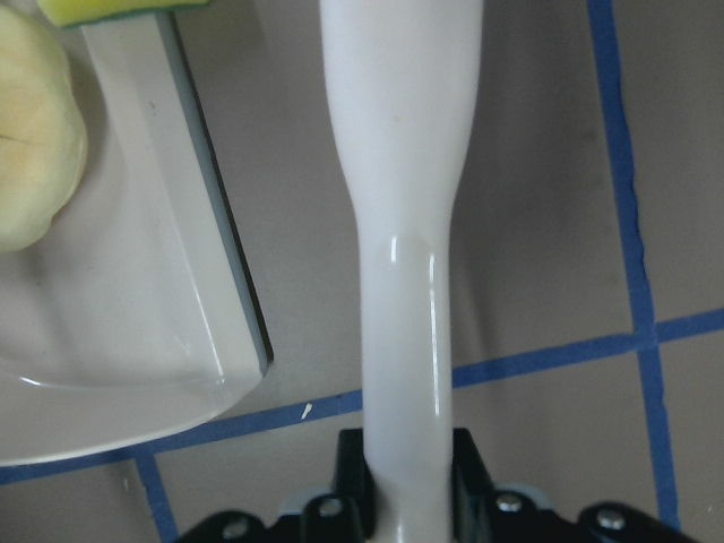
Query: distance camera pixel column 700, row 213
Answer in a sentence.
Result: Measured from the camera, pixel column 700, row 213 is 0.224 m away.
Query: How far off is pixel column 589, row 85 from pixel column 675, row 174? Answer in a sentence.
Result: The vector from pixel column 675, row 174 to pixel column 589, row 85 has a length of 0.053 m.
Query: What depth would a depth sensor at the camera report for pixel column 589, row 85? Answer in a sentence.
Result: The camera is separated from pixel column 589, row 85 by 0.215 m.
